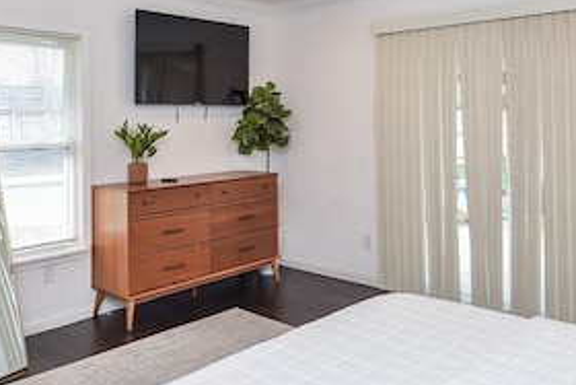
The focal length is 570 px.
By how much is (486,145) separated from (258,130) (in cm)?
197

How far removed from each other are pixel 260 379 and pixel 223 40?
11.5 feet

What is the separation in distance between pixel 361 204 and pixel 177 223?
166 cm

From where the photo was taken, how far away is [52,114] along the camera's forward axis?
397 centimetres

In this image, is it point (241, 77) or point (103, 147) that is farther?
point (241, 77)

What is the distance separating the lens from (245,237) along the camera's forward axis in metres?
4.83

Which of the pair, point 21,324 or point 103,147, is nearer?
point 21,324

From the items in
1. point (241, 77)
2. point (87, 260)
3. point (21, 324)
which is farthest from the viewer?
point (241, 77)

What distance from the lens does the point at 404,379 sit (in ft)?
6.66

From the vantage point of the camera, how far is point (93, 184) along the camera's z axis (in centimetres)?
420

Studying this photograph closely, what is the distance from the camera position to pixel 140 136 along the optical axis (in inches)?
171

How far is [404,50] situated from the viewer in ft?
14.9

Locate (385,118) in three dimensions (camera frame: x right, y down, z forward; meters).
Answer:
(0.79, -0.63, 4.71)

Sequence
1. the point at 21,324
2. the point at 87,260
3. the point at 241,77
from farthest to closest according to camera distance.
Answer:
the point at 241,77 → the point at 87,260 → the point at 21,324

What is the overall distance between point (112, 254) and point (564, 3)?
3.48 m

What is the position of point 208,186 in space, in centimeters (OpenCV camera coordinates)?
(-62, -7, 445)

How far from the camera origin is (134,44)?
14.0 feet

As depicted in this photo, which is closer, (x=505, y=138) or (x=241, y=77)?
(x=505, y=138)

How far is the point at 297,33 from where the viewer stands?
530cm

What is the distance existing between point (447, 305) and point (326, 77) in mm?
2855

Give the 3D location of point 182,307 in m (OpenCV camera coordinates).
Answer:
(-0.82, 0.85, 4.53)

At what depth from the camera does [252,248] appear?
4.89 metres

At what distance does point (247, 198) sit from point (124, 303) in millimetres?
1247
